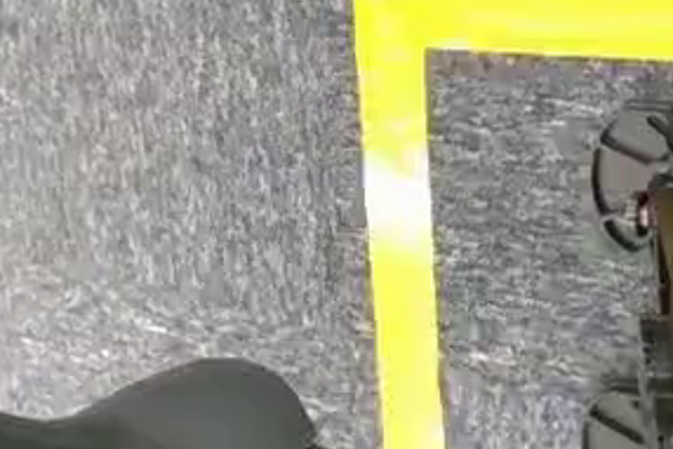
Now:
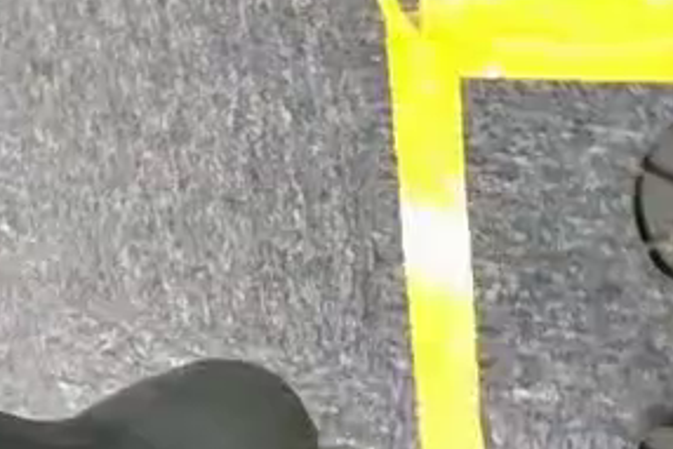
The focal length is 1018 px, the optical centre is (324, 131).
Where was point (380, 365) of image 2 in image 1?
[342, 327]
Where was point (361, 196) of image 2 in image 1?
[325, 161]
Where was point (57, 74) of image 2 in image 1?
[23, 32]
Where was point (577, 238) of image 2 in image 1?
[536, 208]
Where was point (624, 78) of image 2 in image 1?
[585, 54]
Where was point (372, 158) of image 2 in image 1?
[338, 125]
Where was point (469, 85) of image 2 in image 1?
[434, 56]
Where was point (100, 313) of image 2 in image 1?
[65, 272]
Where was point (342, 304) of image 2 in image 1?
[304, 267]
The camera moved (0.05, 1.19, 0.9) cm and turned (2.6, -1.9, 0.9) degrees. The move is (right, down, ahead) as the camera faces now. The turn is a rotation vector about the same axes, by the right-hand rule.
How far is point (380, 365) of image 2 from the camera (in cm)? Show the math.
Match in image 1: (342, 327)
Lens distortion: small
Corrected for the turn = (342, 327) rotated by (-2.6, 1.9, -0.9) degrees = (380, 375)
Disparity in y = 375 - 365 = 10 px
Pixels from centre = 375 - 131 = 244 px
Depth = (focal length × move down - pixels from centre × move ahead) / disparity = (1018 × 1.19 - 244 × 0.9) / 10 = (1211.42 - 219.6) / 10 = 991.82 / 10 = 99.2 cm
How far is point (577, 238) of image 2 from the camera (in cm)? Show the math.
Match in image 1: (536, 208)
Lens distortion: small
Corrected for the turn = (536, 208) rotated by (-2.6, 1.9, -0.9) degrees = (574, 252)
Disparity in y = 252 - 238 = 14 px
Pixels from centre = 252 - 131 = 121 px
Depth = (focal length × move down - pixels from centre × move ahead) / disparity = (1018 × 1.19 - 121 × 0.9) / 14 = (1211.42 - 108.9) / 14 = 1102.52 / 14 = 78.8 cm
